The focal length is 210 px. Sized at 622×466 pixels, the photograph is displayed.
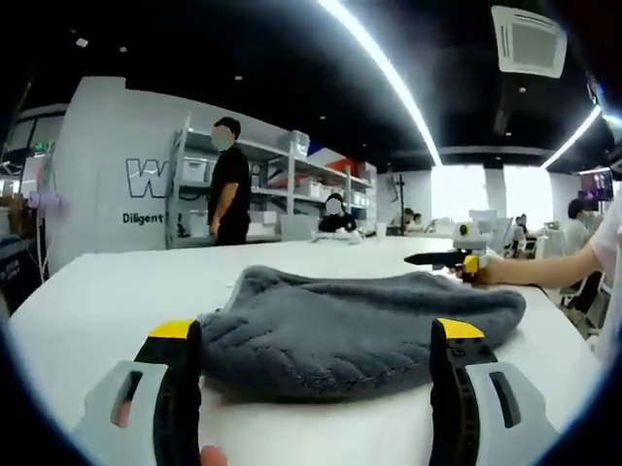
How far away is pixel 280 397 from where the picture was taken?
4.32 inches

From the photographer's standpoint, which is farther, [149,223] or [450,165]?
[450,165]

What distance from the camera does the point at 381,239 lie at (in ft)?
4.835

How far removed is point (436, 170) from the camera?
17.211 feet

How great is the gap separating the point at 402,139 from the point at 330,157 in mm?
1778

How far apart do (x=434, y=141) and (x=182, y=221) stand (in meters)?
5.367

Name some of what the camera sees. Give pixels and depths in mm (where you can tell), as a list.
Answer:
- white table [107,291]
- folded grey towel [359,325]: 175 mm

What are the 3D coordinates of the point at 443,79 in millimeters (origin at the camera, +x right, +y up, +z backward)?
(1814, 2166, -1853)

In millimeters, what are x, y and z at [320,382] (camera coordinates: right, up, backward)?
(3, -95, -105)

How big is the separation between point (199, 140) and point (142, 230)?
126.2 centimetres

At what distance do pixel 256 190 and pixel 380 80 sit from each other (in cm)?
230.0

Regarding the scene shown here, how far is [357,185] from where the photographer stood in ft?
15.960

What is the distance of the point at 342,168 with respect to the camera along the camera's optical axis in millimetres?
5015

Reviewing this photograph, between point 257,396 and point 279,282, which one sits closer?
point 257,396

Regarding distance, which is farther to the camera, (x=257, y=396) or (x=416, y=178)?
(x=416, y=178)

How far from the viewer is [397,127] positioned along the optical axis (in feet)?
11.736

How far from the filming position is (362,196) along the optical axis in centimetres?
454.0

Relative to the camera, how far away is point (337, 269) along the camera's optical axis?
0.544 m
